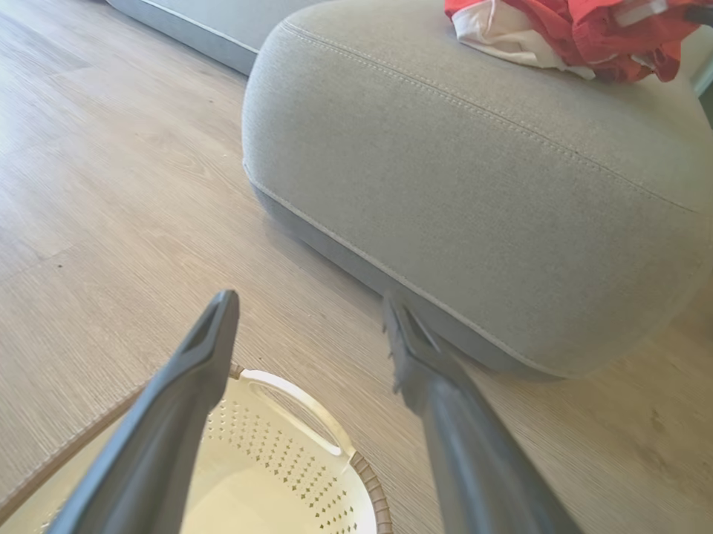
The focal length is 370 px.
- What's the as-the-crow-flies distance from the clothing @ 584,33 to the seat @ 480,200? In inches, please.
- 7.3 inches
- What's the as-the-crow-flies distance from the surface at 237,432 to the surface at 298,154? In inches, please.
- 13.5 inches
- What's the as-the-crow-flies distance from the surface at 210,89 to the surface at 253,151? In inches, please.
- 24.4 inches
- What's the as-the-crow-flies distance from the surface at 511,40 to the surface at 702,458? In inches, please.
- 26.2 inches
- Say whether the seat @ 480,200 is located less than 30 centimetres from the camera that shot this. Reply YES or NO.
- NO
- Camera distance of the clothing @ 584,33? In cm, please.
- 35.7 centimetres
